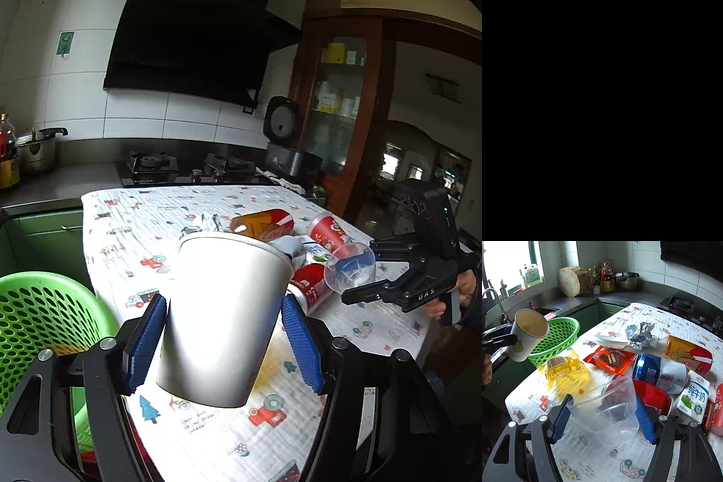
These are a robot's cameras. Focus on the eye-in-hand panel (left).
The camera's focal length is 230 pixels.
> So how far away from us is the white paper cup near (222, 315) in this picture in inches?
About 4.0 in
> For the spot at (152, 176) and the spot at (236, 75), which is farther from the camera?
The spot at (236, 75)
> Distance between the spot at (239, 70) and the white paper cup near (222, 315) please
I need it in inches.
About 54.6 in
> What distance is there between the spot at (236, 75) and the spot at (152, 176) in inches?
About 31.1 in
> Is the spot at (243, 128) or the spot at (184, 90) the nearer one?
The spot at (184, 90)
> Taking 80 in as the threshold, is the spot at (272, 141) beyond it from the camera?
No
